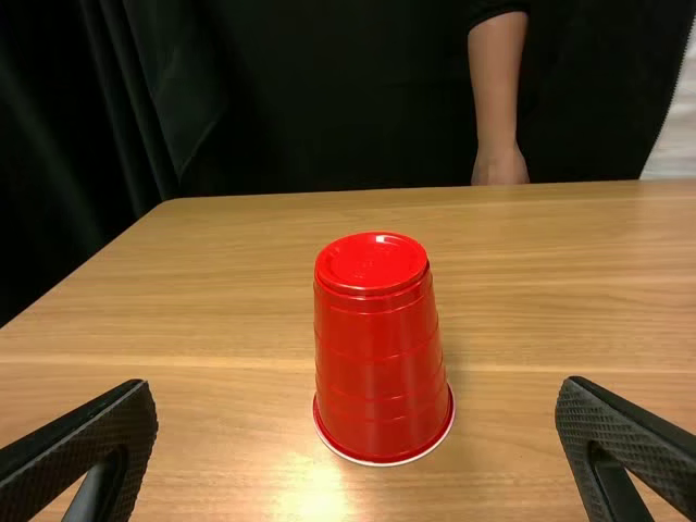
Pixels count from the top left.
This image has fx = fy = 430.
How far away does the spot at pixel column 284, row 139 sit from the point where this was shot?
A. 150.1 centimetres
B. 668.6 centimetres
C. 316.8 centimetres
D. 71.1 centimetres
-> D. 71.1 centimetres
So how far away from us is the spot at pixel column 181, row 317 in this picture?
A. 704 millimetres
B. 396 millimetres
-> B. 396 millimetres
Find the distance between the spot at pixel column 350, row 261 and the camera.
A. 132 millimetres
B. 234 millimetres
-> B. 234 millimetres
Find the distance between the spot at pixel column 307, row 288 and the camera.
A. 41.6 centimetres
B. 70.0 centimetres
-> A. 41.6 centimetres
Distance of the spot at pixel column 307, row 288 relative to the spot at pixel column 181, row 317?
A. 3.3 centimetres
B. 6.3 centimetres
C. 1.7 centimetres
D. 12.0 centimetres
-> D. 12.0 centimetres
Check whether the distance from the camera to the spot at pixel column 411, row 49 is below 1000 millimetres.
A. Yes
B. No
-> A. Yes
